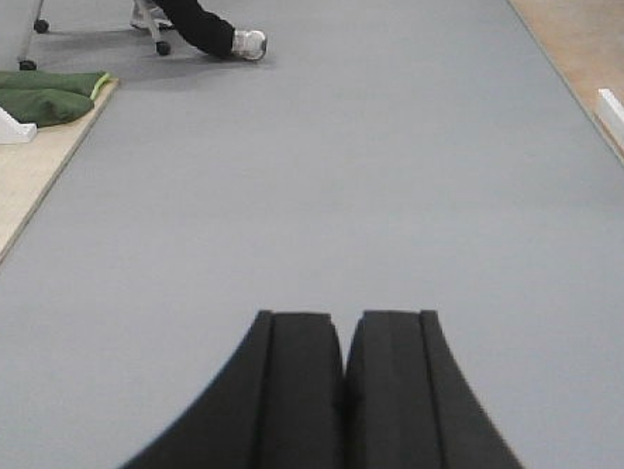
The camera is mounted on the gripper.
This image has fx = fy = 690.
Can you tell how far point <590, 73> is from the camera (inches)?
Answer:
about 88.5 inches
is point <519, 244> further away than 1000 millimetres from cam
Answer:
yes
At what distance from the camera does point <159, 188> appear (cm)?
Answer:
about 188.9 centimetres
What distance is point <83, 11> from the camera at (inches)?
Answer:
about 127.2 inches
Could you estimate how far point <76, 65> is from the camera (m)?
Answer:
about 2.675 metres
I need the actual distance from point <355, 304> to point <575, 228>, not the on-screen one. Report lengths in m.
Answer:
about 0.566 metres
